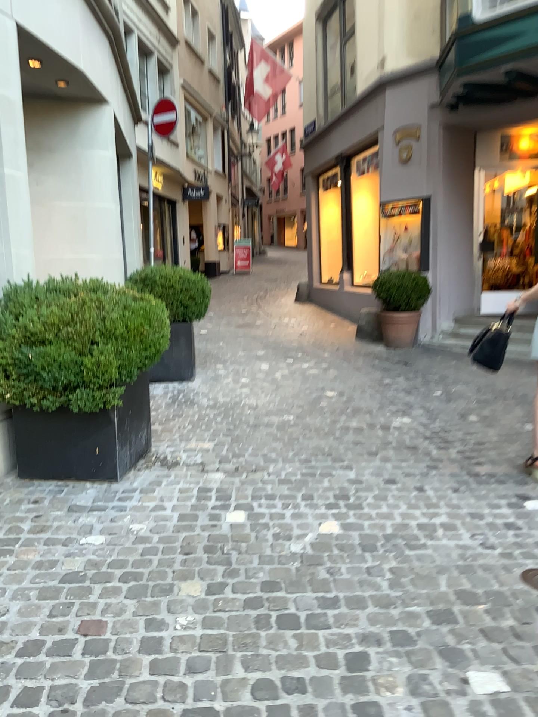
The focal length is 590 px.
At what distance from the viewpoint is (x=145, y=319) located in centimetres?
335

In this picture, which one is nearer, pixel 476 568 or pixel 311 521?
pixel 476 568

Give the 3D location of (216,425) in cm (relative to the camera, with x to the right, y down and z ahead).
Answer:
(-39, 56, 445)

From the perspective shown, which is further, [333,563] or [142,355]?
[142,355]

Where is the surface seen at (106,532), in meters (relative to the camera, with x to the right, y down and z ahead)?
(-0.74, 0.84, 2.74)

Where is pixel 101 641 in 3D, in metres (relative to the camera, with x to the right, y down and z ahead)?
(-0.56, 0.97, 1.99)

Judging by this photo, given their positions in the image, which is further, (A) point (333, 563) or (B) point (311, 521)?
(B) point (311, 521)

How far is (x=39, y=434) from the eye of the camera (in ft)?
11.1

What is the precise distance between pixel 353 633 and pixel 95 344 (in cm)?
192

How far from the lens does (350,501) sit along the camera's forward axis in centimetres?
310

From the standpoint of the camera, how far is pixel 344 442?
4055mm

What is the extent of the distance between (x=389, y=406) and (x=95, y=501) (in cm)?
270

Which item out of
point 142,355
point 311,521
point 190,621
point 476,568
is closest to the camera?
point 190,621

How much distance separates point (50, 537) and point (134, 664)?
1007 mm

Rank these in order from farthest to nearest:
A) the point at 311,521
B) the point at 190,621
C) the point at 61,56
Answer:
the point at 61,56, the point at 311,521, the point at 190,621

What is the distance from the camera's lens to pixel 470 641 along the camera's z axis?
198 centimetres

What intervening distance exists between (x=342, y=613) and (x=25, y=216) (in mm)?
2942

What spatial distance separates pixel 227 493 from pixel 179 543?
60 cm

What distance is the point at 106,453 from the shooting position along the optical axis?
3.33 metres

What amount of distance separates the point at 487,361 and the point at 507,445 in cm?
92

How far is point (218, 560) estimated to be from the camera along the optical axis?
2.51 m

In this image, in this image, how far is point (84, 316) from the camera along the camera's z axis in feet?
10.4

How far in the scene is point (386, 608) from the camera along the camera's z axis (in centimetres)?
217
